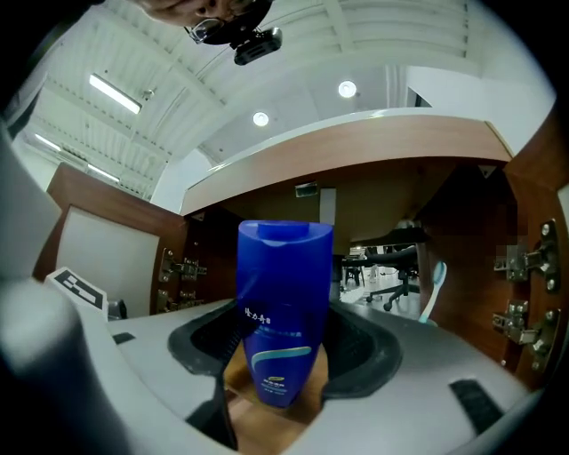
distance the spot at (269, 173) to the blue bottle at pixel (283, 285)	137mm.
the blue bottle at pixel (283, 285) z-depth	59mm.
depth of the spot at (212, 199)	201mm.
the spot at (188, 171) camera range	2780mm.
